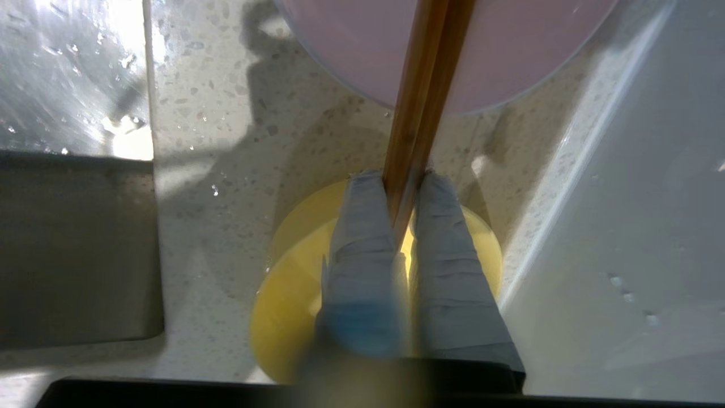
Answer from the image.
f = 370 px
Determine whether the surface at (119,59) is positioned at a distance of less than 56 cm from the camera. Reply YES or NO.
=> YES
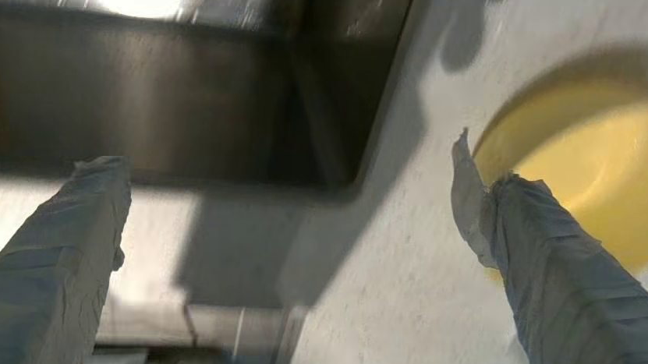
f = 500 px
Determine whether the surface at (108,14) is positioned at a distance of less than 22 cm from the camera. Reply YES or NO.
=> NO
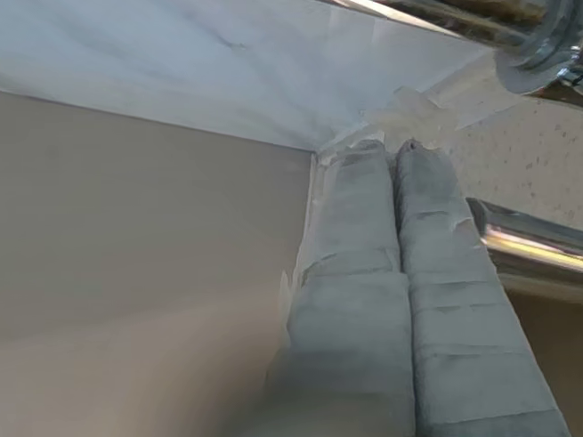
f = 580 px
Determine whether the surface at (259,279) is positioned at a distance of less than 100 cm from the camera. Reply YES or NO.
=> YES
